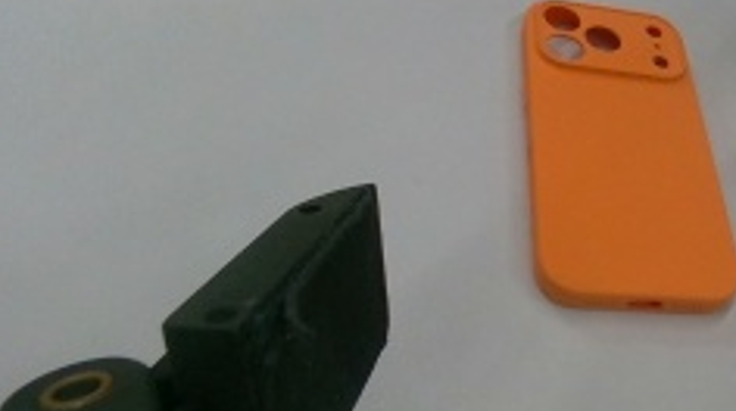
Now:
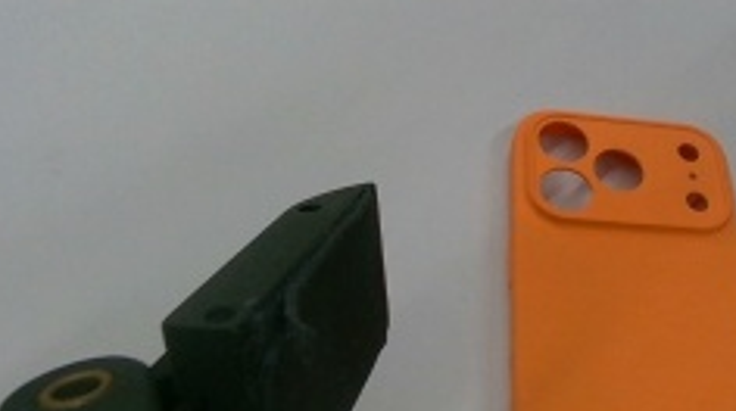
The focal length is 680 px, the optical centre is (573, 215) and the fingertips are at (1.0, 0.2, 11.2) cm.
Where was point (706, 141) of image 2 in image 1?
[667, 26]
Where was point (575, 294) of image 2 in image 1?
[575, 111]
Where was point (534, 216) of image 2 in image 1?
[543, 62]
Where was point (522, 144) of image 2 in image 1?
[532, 18]
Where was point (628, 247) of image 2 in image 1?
[611, 86]
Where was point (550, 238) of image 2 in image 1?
[555, 77]
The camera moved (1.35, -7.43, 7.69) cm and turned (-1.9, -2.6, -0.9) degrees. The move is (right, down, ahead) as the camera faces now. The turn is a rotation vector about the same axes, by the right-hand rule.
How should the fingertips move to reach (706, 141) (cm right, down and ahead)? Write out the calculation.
Match in image 1: (667, 26)
Lens distortion: small
With the camera's turn undone = (667, 26) rotated by (1.9, 2.6, 0.9) degrees = (703, 2)
Disparity in y = 2 - 141 = -139 px
Pixels from centre = 2 - 215 = -213 px
Depth = (focal length × move down - pixels from centre × move ahead) / disparity = (680 × (-7.43) - (-213) × 7.69) / (-139) = (-5052.4 - (-1637.97)) / (-139) = -3414.43 / (-139) = 24.6 cm
Right of the camera = (x - centre x) × depth / focal length = (706 - 573) × 24.6 / 680 = 4.8 cm
Down from the camera = (y - centre y) × depth / focal length = (141 - 215) × 24.6 / 680 = -2.7 cm
Offset = (right, down, depth) - fingertips = (4.8, -2.7, 24.6) - (1.0, 0.2, 11.2) = (3.8, -2.9, 13.4) cm
Is that point where the fingertips would close? no
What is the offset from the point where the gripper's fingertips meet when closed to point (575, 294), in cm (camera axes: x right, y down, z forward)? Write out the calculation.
Match in image 1: (575, 111)
Lens distortion: small
With the camera's turn undone = (575, 111) rotated by (1.9, 2.6, 0.9) degrees = (608, 88)
Disparity in y = 88 - 294 = -206 px
Pixels from centre = 88 - 215 = -127 px
Depth = (focal length × move down - pixels from centre × move ahead) / disparity = (680 × (-7.43) - (-127) × 7.69) / (-206) = (-5052.4 - (-976.63)) / (-206) = -4075.77 / (-206) = 19.8 cm
Right of the camera = (x - centre x) × depth / focal length = (575 - 573) × 19.8 / 680 = 0.1 cm
Down from the camera = (y - centre y) × depth / focal length = (294 - 215) × 19.8 / 680 = 2.3 cm
Offset = (right, down, depth) - fingertips = (0.1, 2.3, 19.8) - (1.0, 0.2, 11.2) = (-0.9, 2.1, 8.6) cm
Is that point where the fingertips would close? no
